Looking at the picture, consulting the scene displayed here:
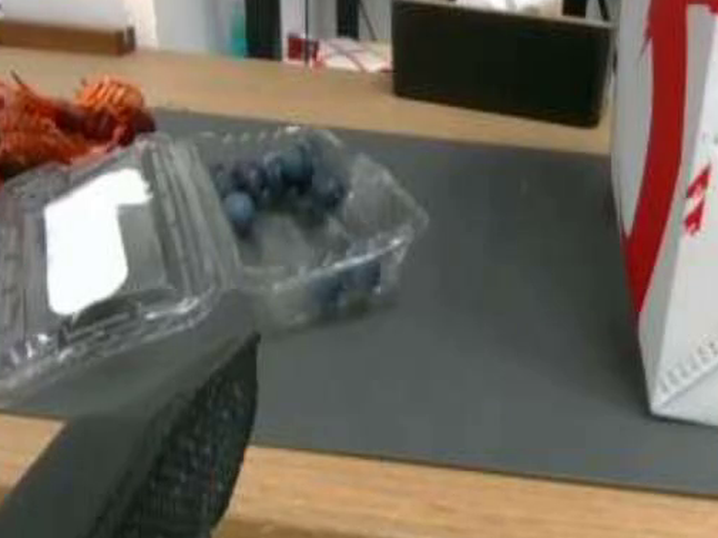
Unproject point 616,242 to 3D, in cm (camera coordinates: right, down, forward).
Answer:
(17.8, -1.4, 45.7)

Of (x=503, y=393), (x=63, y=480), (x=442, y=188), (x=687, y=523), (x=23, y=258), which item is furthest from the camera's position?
(x=442, y=188)

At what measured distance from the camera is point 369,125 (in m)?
0.69

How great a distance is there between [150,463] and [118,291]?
0.839ft

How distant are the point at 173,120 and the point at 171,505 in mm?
606

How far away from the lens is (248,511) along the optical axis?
25.9 cm

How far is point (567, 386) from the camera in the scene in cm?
31.5

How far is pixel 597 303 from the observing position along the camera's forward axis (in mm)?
382

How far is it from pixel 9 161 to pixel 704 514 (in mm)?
467

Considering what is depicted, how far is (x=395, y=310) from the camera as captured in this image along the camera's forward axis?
0.38m

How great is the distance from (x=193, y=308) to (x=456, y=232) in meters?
0.20

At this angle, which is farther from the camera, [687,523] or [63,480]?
[687,523]

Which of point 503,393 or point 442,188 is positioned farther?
point 442,188

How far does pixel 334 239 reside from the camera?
1.388 ft

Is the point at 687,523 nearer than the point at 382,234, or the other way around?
the point at 687,523

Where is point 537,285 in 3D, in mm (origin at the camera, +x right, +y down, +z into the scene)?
(107, 8, 402)

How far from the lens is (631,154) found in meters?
0.36

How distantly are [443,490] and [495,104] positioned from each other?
0.53 m

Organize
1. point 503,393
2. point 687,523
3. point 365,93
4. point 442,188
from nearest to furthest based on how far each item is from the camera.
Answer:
point 687,523
point 503,393
point 442,188
point 365,93

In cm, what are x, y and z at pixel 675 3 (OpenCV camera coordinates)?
(13.6, -8.7, 28.3)

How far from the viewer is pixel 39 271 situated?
0.37 m

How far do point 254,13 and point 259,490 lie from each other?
2.839 feet

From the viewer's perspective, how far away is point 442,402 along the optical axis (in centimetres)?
30.7
